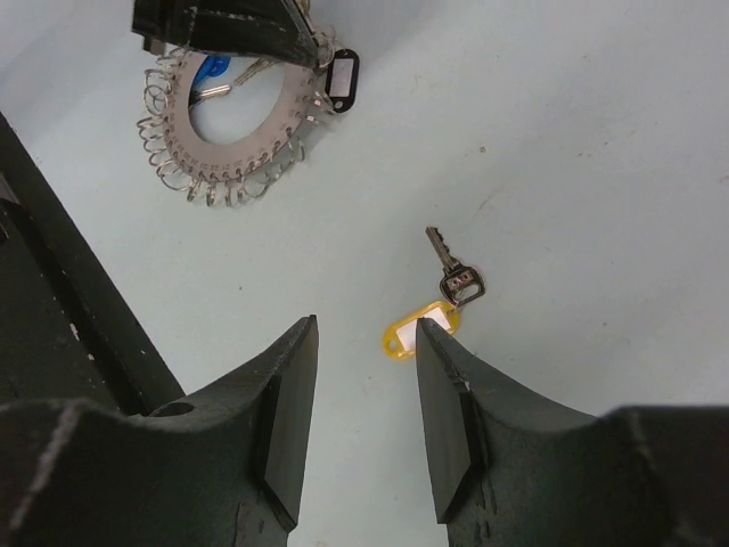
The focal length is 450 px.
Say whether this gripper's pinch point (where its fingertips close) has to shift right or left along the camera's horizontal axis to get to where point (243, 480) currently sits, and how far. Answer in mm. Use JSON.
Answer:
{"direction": "left", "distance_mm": 17}

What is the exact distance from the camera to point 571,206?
26.2cm

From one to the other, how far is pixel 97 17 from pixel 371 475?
1.435 ft

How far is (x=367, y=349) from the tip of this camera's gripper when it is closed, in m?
0.123

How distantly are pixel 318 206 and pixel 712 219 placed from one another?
231mm

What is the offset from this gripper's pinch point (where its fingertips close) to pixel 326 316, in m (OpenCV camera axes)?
(-0.026, 0.008, 0.131)

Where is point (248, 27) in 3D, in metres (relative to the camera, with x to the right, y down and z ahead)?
(-0.067, -0.138, 0.245)

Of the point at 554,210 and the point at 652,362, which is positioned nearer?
the point at 652,362

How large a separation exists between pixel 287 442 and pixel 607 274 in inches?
8.61

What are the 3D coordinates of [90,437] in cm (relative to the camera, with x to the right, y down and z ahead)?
(-2.2, 1.3, 3.5)

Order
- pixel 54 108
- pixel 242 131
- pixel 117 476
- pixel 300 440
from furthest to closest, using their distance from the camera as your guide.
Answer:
pixel 54 108 > pixel 242 131 > pixel 300 440 > pixel 117 476

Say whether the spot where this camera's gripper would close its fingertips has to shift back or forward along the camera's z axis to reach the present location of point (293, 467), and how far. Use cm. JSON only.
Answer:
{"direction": "back", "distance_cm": 4.6}

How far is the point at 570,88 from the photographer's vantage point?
278 mm

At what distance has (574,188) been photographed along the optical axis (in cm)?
26.4

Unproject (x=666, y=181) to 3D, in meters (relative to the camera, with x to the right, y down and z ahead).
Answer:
(0.171, -0.054, 0.253)

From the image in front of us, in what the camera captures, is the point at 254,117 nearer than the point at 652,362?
No

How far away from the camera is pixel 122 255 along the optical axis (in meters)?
0.325

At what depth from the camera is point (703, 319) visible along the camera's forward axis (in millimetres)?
234

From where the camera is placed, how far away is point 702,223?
9.61 inches

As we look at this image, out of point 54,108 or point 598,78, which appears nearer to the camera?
point 598,78

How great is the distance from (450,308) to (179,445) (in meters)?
0.227

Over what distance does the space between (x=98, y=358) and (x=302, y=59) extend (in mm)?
247

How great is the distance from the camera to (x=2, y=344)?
12.87 inches

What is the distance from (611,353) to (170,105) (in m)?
0.349

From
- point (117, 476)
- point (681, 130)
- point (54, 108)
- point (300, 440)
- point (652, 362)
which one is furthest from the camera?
point (54, 108)

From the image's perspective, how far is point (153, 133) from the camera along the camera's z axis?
34.4 cm

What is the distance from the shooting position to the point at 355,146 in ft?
0.991
